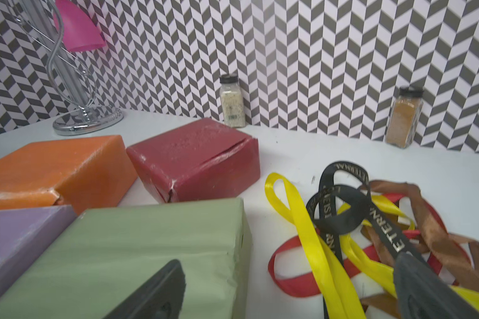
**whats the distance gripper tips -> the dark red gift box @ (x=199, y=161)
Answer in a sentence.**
The gap from the gripper tips to the dark red gift box @ (x=199, y=161) is around 20.2 cm.

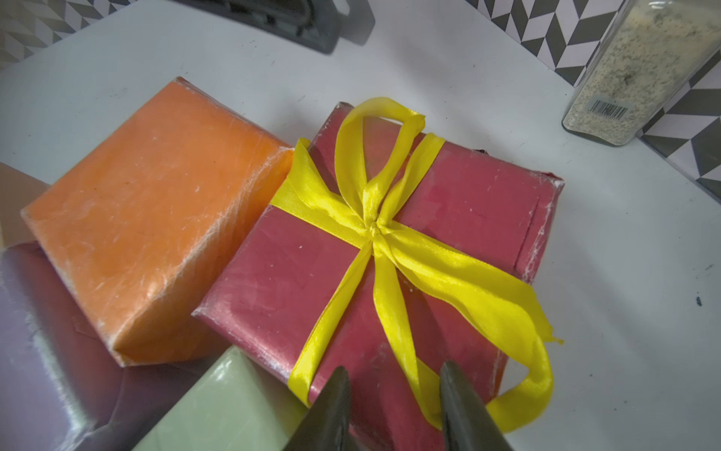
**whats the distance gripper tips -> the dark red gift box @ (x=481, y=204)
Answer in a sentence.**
The gap from the gripper tips to the dark red gift box @ (x=481, y=204) is around 8.6 cm.

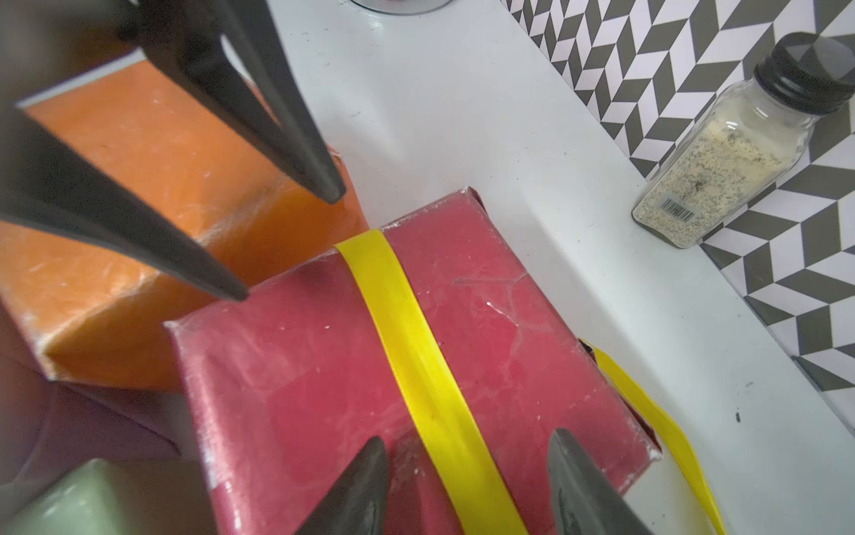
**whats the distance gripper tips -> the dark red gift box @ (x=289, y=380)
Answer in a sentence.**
The gap from the gripper tips to the dark red gift box is around 5.7 cm.

